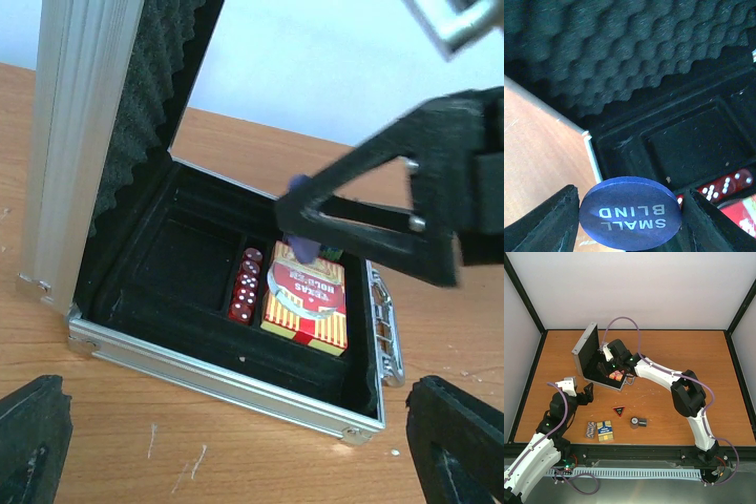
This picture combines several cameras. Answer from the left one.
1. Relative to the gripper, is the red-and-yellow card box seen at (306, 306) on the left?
no
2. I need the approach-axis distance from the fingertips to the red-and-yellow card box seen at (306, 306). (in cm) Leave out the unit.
19.3
